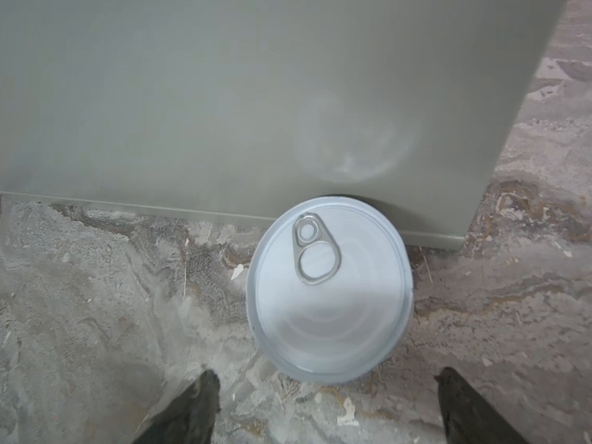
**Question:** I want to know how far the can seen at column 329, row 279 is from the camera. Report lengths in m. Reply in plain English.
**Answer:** The can seen at column 329, row 279 sits 0.117 m from the camera.

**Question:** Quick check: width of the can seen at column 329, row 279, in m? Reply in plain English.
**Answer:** The true width of the can seen at column 329, row 279 is 0.074 m.

